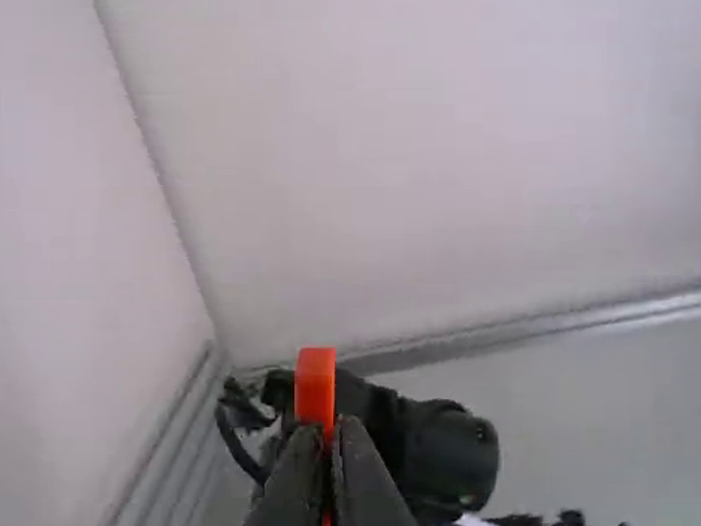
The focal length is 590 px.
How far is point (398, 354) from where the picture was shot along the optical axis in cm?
100.3

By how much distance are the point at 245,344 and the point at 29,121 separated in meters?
0.535

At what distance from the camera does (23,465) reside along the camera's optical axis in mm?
536

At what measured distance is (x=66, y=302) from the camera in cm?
64.6

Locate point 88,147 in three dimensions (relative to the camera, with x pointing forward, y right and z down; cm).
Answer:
(75.0, -34.6, -15.3)

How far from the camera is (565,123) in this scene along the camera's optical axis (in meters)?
0.876

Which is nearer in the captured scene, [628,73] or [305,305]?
[628,73]

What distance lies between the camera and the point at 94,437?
0.647 m

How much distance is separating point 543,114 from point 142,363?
676 mm

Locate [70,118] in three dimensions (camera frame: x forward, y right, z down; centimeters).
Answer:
(72.3, -35.9, -18.5)

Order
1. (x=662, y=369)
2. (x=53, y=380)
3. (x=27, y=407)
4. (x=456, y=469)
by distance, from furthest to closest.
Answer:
(x=662, y=369), (x=53, y=380), (x=27, y=407), (x=456, y=469)

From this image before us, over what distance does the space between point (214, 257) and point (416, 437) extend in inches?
27.97

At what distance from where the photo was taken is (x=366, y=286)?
39.00 inches

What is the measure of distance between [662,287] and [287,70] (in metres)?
0.694

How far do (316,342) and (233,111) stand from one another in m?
0.420

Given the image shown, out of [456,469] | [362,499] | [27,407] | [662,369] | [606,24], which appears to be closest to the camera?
[362,499]

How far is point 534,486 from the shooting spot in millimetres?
849

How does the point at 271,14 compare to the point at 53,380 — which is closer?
the point at 53,380

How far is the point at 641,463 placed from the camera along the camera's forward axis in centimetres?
84.5

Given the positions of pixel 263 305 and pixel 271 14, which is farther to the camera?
pixel 263 305

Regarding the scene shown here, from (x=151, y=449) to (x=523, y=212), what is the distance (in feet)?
2.111

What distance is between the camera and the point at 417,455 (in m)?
0.338

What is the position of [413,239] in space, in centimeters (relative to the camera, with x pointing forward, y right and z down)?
(95.6, 10.1, -3.8)
